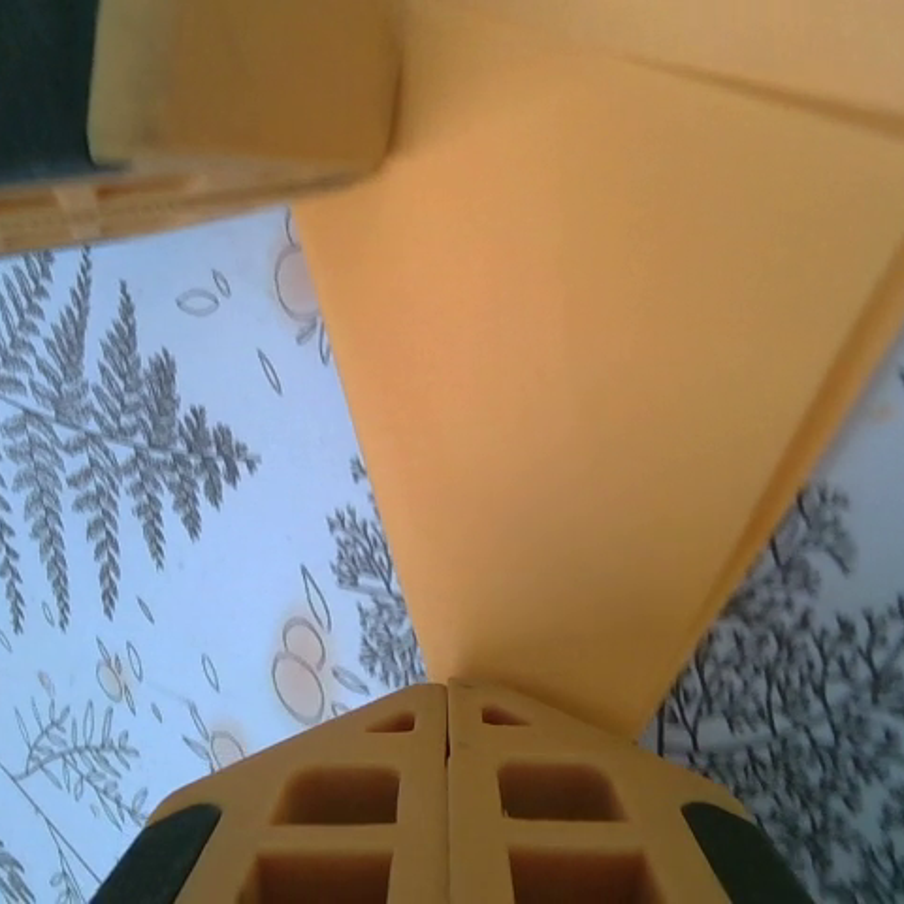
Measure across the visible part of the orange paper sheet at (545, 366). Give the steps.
Real span ~ 6.8 cm
Edge pixels: (410, 609), (710, 71)
Span in pixels = sqrt((710 - 410)**2 + (609 - 71)**2) = 616 px
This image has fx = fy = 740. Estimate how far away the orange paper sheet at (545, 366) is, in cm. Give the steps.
Depth = focal length * real span / span in pixels = 740 * 6.8 / 616 = 8.2 cm
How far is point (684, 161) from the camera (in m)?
0.069
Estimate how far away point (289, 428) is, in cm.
10.5
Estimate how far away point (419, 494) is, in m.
0.092
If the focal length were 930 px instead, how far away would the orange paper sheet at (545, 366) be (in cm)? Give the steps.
Depth = focal length * real span / span in pixels = 930 * 6.8 / 616 = 10.3 cm
